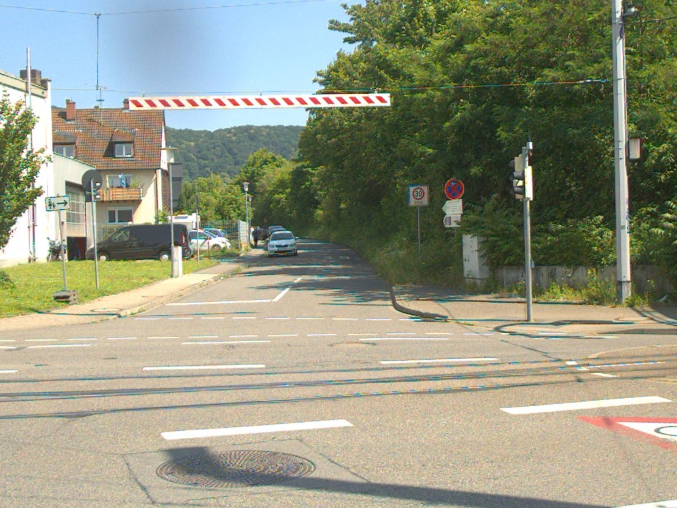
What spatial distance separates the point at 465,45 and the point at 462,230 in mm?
5507

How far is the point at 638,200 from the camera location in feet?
81.0

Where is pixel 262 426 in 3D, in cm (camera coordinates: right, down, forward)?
(-60, 130, 789)

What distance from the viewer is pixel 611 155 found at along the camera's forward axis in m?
24.4

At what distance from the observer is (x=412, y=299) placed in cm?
2320

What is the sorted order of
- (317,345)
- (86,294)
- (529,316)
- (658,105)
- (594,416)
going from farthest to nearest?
(86,294)
(658,105)
(529,316)
(317,345)
(594,416)

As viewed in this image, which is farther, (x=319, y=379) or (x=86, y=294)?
(x=86, y=294)

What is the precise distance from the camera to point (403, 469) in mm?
6539

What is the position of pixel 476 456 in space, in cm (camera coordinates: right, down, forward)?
(96, 134, 687)

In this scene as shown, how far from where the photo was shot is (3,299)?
911 inches

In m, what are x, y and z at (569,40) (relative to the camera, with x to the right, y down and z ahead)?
(5.60, -4.92, 23.89)

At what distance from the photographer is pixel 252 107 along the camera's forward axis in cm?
2052

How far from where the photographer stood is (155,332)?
1833cm

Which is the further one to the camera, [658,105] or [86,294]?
[86,294]

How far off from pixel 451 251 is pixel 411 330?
1046cm

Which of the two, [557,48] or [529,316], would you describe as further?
[557,48]

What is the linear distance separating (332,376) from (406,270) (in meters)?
19.6

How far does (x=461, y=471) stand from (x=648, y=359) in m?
5.95

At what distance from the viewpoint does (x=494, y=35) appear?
25.4m

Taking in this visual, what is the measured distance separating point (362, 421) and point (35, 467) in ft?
8.57

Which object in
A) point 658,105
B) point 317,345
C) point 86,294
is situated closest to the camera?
point 317,345

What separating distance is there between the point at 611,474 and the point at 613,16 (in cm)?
1670

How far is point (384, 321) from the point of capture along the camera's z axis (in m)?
20.2
